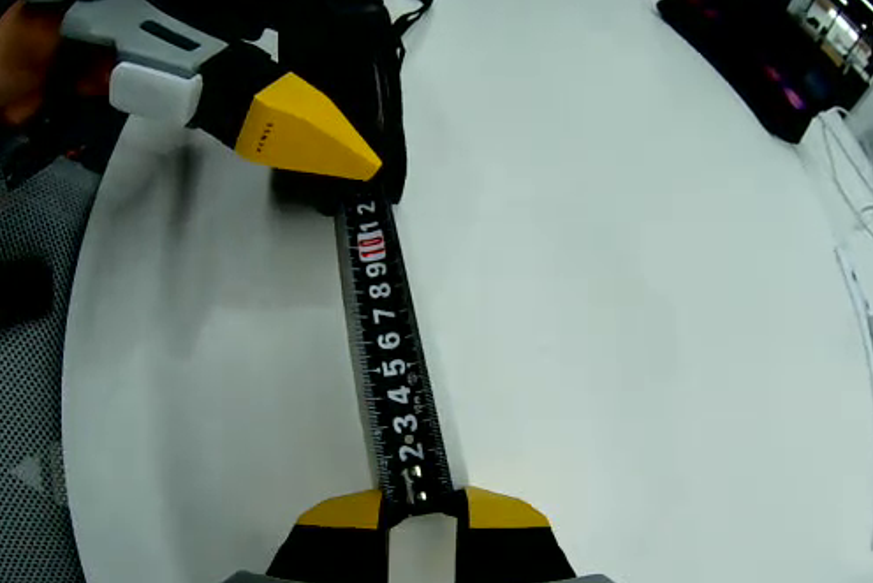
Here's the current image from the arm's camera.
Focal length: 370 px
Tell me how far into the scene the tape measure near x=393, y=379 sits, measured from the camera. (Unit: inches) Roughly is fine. Close to 5 inches.
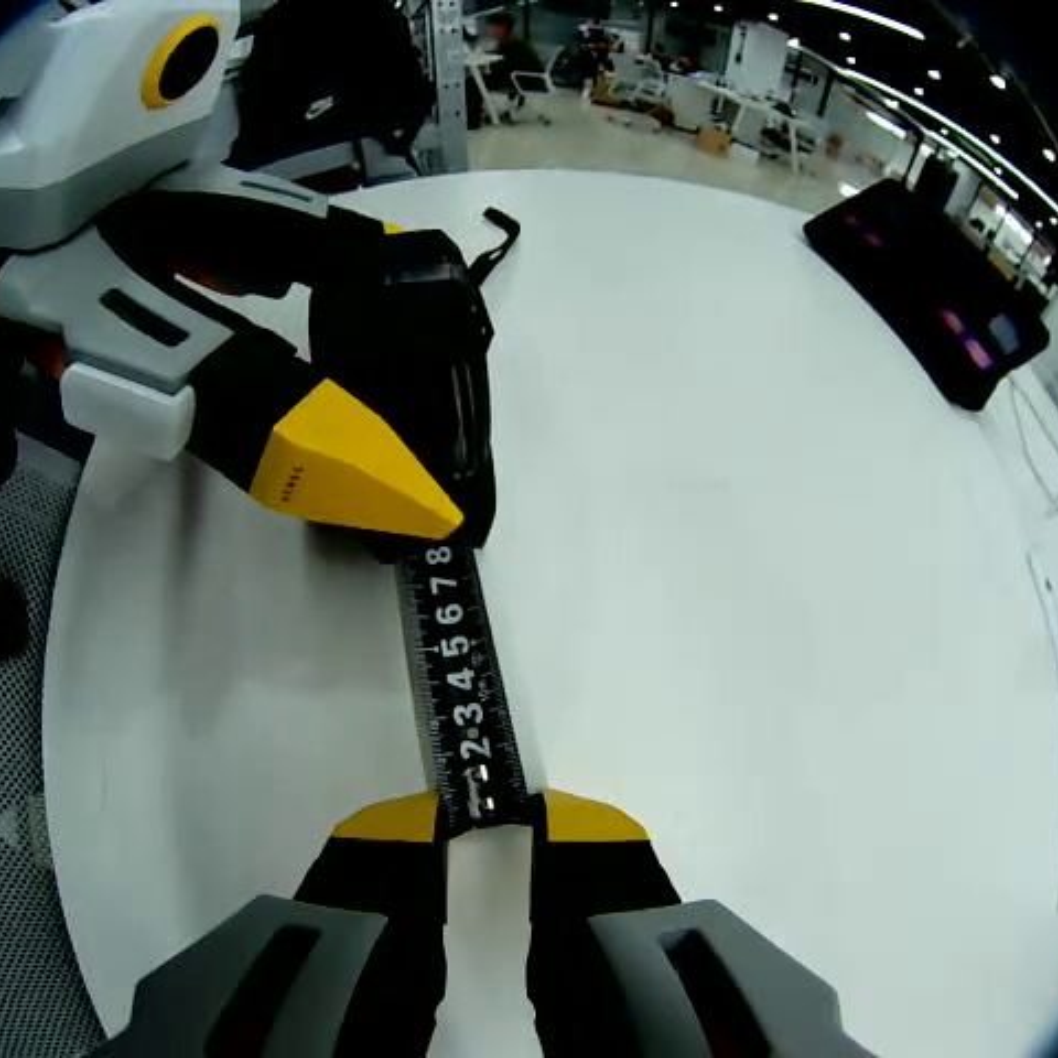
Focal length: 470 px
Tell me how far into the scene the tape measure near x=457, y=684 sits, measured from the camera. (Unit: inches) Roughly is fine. Close to 5 inches.
